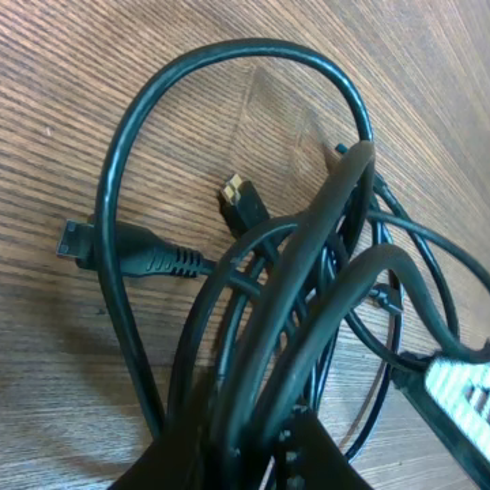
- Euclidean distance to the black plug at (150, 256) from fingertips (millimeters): 62
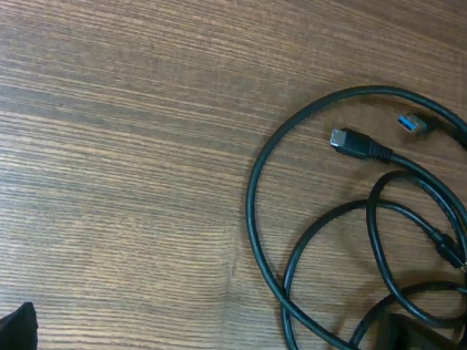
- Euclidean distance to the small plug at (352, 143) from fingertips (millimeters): 180
